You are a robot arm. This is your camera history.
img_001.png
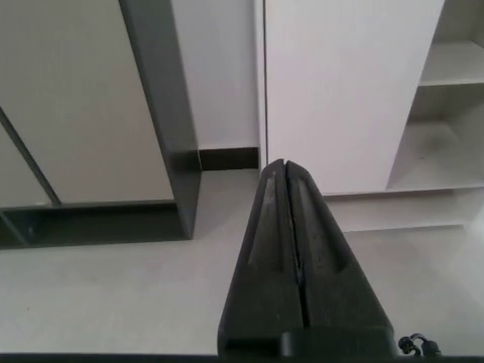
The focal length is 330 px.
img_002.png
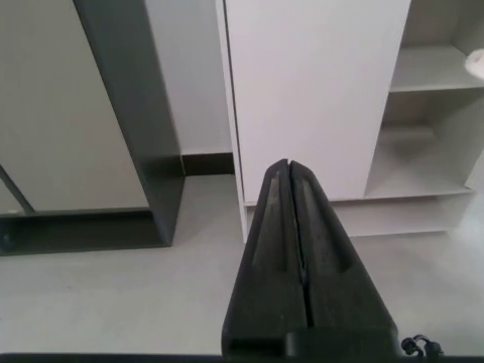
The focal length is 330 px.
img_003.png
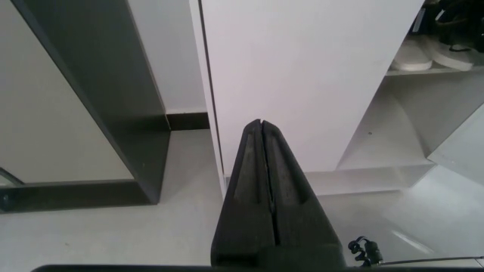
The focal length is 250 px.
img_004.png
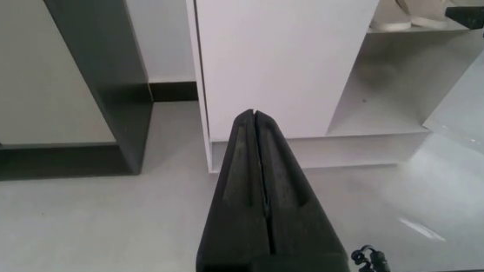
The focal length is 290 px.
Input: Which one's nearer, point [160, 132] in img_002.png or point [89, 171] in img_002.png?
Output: Point [89, 171] in img_002.png
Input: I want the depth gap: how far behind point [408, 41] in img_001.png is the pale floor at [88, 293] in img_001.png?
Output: 25.4 cm
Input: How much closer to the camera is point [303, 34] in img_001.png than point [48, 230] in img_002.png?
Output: 37.4 cm
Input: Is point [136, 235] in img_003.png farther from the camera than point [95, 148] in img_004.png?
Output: No
